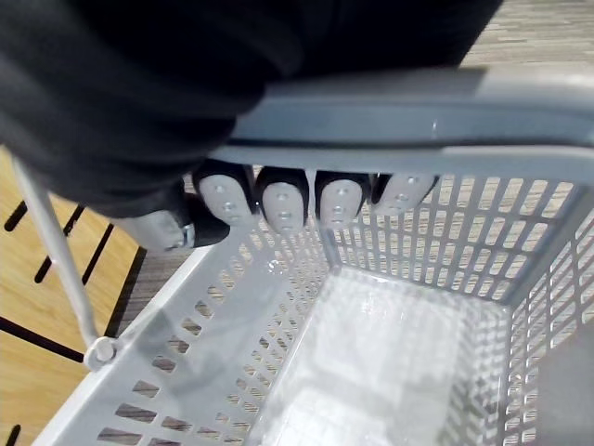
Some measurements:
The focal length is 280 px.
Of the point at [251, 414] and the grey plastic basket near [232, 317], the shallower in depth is the grey plastic basket near [232, 317].
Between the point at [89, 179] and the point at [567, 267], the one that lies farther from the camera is the point at [567, 267].
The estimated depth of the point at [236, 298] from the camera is 22 cm.
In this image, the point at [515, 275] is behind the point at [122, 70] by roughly 21 cm.
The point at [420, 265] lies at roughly 31 cm from the camera.
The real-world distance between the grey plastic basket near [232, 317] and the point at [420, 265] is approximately 21 cm.
